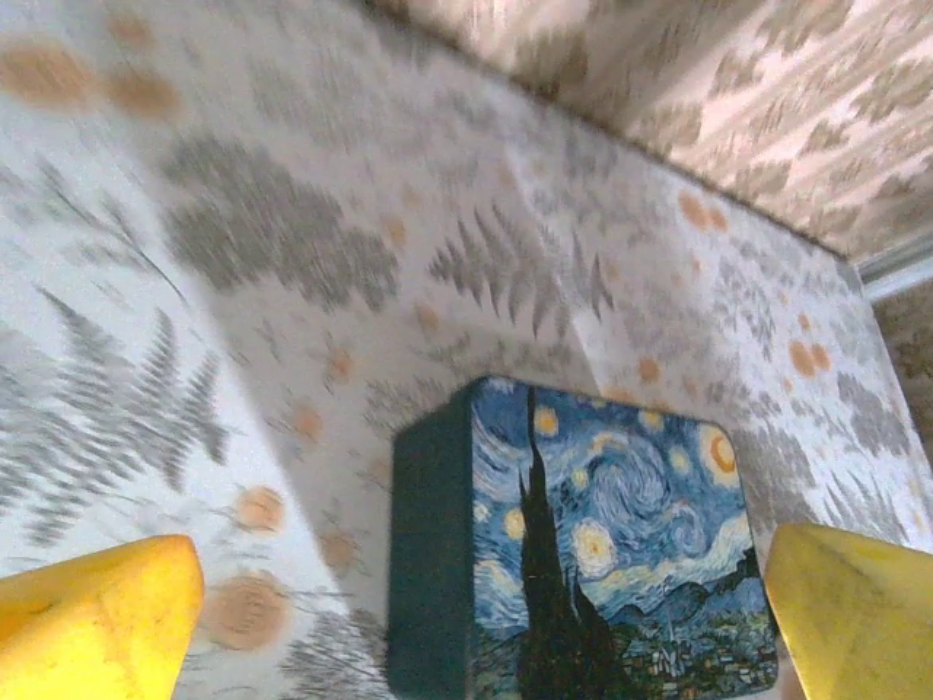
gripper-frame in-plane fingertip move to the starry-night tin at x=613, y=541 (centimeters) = right: 5.8, then down: 10.6
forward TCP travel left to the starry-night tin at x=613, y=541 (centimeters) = 11.2
